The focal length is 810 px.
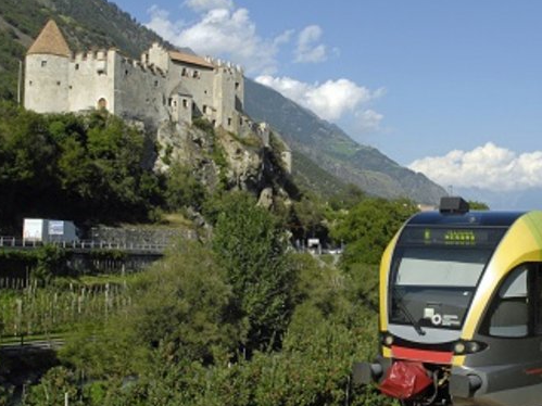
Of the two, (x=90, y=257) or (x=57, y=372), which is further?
(x=90, y=257)

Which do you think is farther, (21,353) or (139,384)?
(21,353)

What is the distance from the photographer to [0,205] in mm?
67497

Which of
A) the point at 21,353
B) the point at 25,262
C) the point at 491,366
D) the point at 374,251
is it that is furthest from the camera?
the point at 374,251

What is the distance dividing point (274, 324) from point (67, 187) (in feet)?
118

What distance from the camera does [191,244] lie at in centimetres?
4537

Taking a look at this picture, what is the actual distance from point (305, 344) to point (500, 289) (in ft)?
43.0

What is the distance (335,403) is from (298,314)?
89.3 feet

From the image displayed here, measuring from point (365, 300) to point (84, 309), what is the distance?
1768 cm

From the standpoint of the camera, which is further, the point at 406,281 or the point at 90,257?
the point at 90,257

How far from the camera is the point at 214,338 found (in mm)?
39955

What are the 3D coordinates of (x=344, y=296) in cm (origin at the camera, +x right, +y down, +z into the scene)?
(464, 591, 5030)

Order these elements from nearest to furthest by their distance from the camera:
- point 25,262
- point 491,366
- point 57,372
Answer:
1. point 491,366
2. point 57,372
3. point 25,262

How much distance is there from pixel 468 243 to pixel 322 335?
13.2m

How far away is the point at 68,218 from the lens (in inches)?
2954

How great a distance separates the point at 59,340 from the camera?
43207 mm

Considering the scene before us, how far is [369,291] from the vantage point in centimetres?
5352

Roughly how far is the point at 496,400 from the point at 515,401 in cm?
43

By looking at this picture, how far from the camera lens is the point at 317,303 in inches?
1883

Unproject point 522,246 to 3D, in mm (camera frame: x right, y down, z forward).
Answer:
(3675, 643, 11466)

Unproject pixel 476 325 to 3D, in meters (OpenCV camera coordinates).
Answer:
(2.86, 1.71, 11.01)

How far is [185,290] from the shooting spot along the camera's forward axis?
131 feet

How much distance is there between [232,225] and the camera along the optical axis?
162ft
